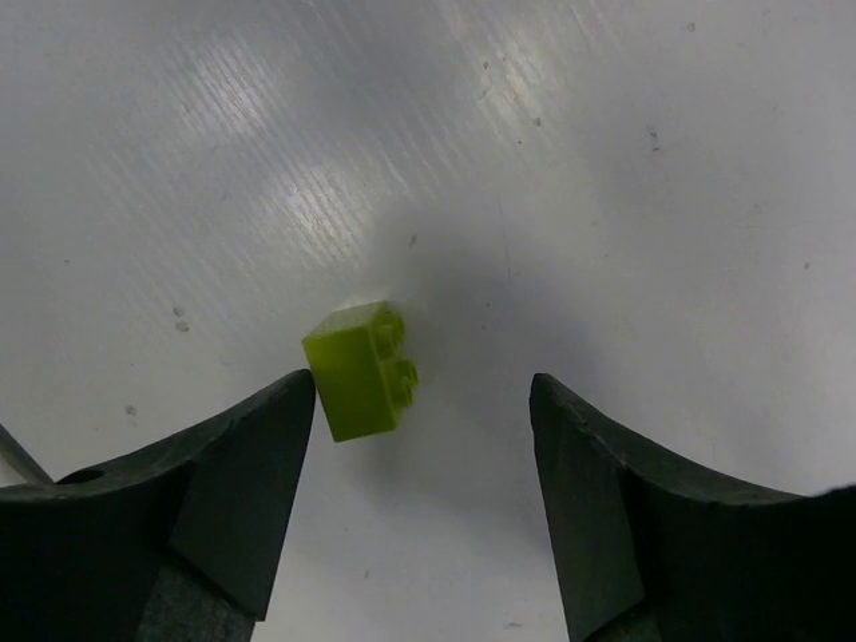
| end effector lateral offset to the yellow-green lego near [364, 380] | 1.4 centimeters to the left |
